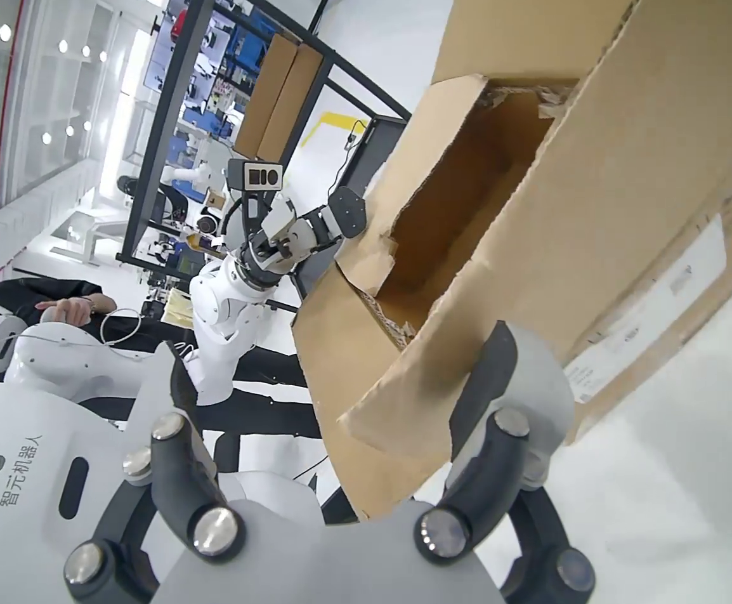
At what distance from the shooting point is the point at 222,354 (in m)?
0.501

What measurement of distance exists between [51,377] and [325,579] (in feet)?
2.001

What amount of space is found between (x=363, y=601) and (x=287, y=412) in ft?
3.973

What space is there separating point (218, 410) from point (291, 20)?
3.717ft

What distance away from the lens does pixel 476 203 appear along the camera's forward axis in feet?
1.522

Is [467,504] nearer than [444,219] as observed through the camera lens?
Yes

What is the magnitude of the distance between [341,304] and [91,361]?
452 mm

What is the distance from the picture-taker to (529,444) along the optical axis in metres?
0.078

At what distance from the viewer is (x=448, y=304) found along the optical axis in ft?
0.427

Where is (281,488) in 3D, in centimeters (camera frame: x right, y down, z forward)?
(-15.9, 35.2, 55.0)

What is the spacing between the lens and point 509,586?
2.64 inches

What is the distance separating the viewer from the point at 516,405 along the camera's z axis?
79 mm

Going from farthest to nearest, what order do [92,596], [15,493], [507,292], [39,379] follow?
1. [39,379]
2. [15,493]
3. [507,292]
4. [92,596]

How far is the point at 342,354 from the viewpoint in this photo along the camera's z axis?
333 millimetres

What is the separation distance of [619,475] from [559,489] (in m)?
0.056

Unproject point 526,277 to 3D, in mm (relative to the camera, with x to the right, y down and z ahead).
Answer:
(66, -8, 132)

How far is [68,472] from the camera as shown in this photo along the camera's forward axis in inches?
11.80

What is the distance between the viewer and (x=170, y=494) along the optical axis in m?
0.062

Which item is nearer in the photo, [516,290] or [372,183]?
[516,290]

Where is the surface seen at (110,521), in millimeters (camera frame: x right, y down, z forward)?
(-60, 52, 64)

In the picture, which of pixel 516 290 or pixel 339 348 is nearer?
pixel 516 290

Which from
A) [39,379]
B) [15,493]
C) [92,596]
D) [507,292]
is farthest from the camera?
[39,379]

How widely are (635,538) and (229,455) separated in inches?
49.81
